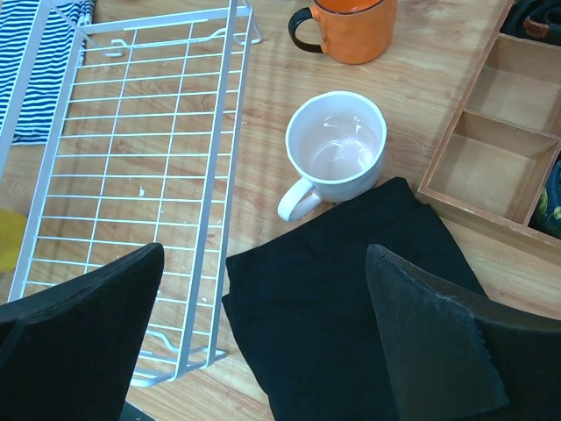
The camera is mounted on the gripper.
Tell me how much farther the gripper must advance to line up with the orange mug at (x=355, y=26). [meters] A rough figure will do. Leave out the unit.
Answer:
0.28
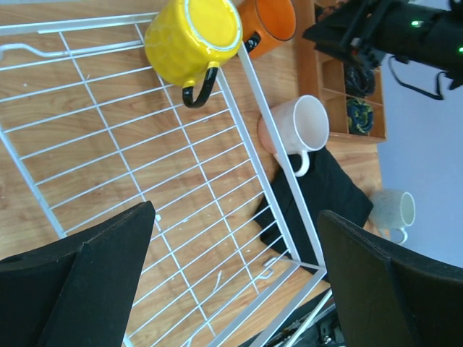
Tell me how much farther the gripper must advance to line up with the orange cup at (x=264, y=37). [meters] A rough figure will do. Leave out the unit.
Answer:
0.34
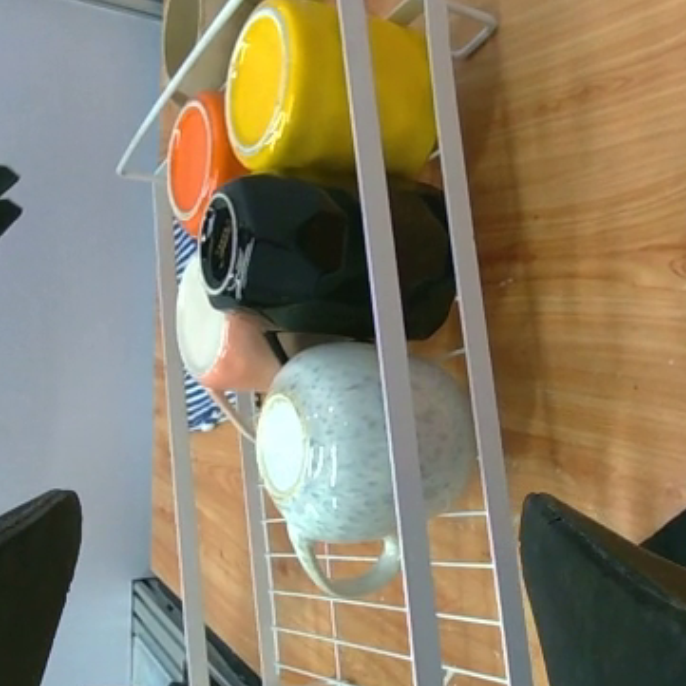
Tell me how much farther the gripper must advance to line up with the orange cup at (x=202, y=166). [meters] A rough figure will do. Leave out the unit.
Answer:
0.30
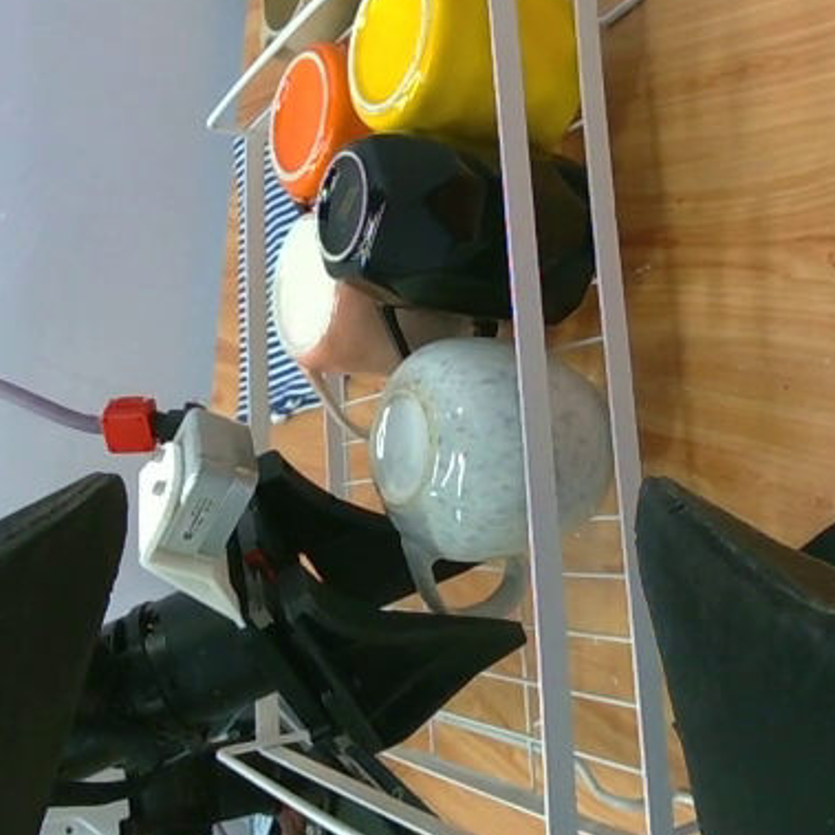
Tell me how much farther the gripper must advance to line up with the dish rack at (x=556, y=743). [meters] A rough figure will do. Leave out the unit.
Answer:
0.02
